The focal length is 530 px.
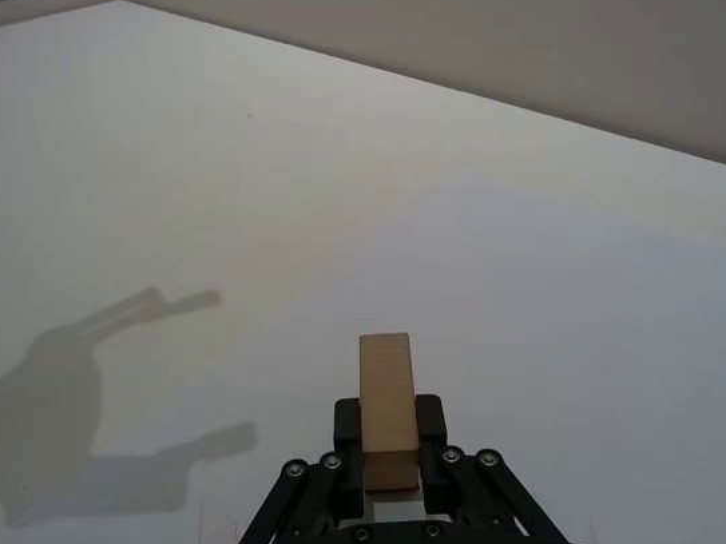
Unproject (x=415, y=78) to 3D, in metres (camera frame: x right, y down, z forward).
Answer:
(0.047, -0.175, 0.475)

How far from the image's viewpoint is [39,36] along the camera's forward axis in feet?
2.005

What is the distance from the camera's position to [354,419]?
16.5 cm

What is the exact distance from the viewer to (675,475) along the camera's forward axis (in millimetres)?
187

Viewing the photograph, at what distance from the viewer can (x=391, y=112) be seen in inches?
16.41

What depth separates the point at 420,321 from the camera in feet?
0.811

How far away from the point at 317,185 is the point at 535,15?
20.5 cm

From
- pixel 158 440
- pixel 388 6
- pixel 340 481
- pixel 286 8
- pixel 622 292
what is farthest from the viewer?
pixel 286 8

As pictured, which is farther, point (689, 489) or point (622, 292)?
point (622, 292)

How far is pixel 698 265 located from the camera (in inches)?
10.65

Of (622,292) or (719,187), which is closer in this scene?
(622,292)

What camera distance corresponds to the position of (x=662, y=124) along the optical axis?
36.3cm

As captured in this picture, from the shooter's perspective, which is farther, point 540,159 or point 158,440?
point 540,159

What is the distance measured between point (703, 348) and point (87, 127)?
0.444 meters

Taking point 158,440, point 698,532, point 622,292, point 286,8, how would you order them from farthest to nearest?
point 286,8 > point 622,292 > point 158,440 > point 698,532

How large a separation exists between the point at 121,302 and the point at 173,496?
0.371ft

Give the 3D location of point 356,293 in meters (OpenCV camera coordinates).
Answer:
(-0.003, 0.011, 0.262)

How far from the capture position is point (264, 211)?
320 millimetres

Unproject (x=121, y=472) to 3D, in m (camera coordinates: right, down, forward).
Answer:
(-0.088, 0.073, 0.191)

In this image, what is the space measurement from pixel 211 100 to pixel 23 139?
0.147 metres

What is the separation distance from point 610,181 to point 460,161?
0.316 feet

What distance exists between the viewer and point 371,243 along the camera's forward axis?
0.293m

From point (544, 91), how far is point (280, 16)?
29.3cm
